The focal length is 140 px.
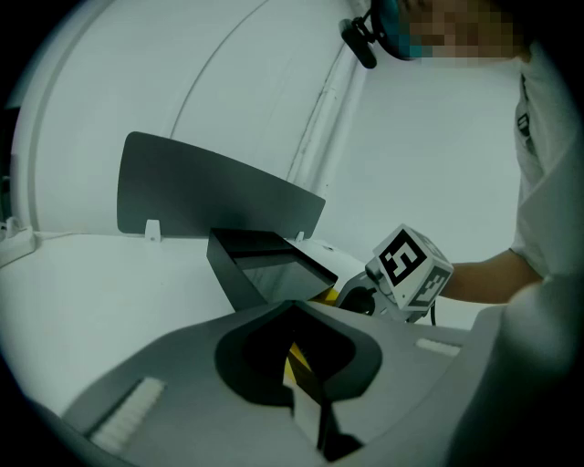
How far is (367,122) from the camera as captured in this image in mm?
742

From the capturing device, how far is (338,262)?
0.638 meters

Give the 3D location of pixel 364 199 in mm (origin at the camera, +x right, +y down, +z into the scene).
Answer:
(451, -213, 793)

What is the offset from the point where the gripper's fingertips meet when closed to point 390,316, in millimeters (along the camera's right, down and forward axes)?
(119, 54, 31)

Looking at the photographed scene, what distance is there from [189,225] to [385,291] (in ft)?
1.499

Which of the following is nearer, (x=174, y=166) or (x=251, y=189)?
(x=174, y=166)

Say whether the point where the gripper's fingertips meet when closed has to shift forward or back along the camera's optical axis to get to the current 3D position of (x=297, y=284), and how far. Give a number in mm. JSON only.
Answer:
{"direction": "forward", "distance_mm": 139}

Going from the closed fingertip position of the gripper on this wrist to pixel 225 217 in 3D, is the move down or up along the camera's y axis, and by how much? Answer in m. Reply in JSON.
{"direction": "up", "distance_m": 0.102}

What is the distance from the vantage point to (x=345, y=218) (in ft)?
2.852

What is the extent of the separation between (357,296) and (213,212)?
0.412m

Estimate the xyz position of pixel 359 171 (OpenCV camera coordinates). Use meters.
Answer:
(0.434, -0.401, 0.805)

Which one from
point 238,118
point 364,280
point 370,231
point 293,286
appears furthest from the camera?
point 370,231

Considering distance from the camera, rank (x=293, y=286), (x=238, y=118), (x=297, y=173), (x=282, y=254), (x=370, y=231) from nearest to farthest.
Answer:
(x=293, y=286) < (x=282, y=254) < (x=238, y=118) < (x=297, y=173) < (x=370, y=231)

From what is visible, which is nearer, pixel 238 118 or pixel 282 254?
pixel 282 254

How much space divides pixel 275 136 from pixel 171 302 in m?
0.638

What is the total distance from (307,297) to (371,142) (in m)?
1.011

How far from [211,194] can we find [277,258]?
0.819 ft

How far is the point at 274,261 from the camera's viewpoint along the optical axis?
29.9 centimetres

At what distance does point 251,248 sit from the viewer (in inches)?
11.23

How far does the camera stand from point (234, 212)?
0.410 meters

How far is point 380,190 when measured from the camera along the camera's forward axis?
735 millimetres

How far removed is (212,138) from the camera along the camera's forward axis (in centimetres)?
36.0

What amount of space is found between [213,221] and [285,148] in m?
0.453

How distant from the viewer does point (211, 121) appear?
0.331 m

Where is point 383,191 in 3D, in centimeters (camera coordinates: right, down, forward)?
(54.8, -24.9, 72.2)

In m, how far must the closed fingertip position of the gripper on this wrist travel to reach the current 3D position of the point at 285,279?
0.146
